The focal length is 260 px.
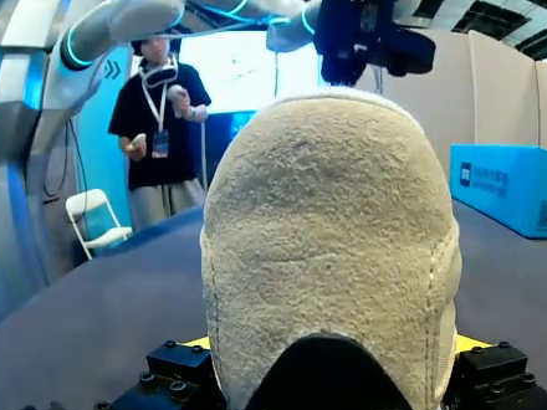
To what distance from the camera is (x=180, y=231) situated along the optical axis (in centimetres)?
41.5

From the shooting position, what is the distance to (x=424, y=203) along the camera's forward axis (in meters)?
0.060

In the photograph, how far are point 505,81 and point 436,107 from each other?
2.167ft

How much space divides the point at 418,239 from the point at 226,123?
88.42 inches

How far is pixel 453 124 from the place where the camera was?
1.424m

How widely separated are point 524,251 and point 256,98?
1.827m

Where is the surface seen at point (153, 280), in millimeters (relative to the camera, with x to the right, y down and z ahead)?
(-130, 72, 247)

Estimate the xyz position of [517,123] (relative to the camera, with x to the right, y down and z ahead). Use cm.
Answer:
(175.6, -71.4, 126.0)

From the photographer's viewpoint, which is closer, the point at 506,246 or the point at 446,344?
the point at 446,344

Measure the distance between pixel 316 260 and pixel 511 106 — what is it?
220.8 cm

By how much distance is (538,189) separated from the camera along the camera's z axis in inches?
8.91

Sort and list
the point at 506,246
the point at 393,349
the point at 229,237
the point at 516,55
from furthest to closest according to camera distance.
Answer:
the point at 516,55
the point at 506,246
the point at 229,237
the point at 393,349

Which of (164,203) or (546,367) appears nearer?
(546,367)

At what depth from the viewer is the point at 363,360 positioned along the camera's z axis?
4.9 centimetres

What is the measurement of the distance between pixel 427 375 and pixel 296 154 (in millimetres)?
69

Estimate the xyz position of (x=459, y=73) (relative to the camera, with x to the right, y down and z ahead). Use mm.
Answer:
(1205, -988, 1325)

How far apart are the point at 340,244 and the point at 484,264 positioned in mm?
248

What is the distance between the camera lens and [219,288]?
0.071 meters

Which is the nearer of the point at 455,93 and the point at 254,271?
the point at 254,271

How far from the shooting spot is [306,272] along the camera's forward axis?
61mm

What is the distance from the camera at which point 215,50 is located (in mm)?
1670

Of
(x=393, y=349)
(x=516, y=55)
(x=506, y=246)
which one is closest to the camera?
(x=393, y=349)

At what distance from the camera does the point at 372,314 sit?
0.179 feet
